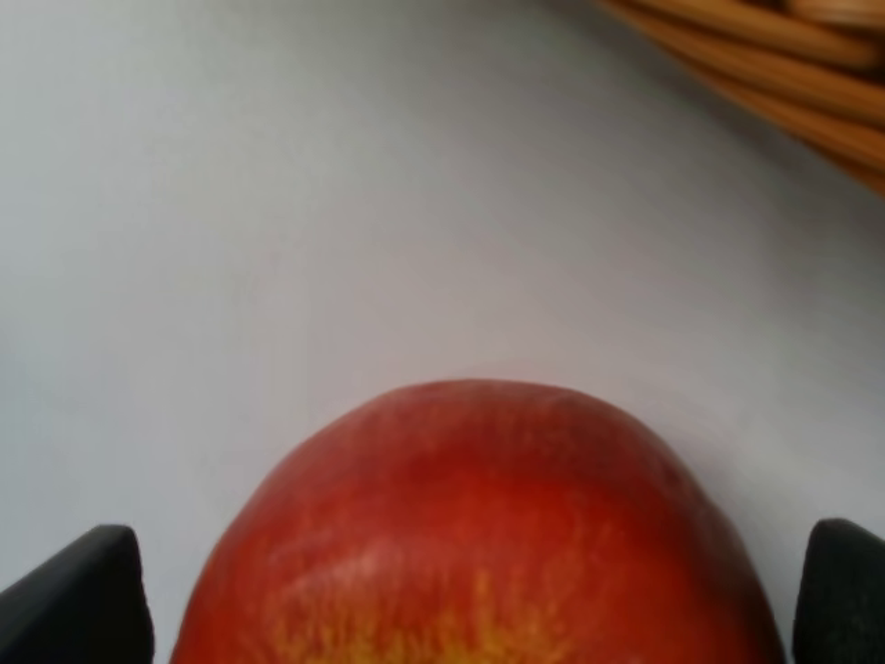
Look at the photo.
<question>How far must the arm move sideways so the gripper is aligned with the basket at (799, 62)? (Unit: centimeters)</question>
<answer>3.1 cm to the right</answer>
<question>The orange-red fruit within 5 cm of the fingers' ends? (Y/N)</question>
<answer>Y</answer>
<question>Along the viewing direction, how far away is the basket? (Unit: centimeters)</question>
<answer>approx. 8.1 cm</answer>
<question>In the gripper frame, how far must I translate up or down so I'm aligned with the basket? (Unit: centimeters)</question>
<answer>6.6 cm up</answer>
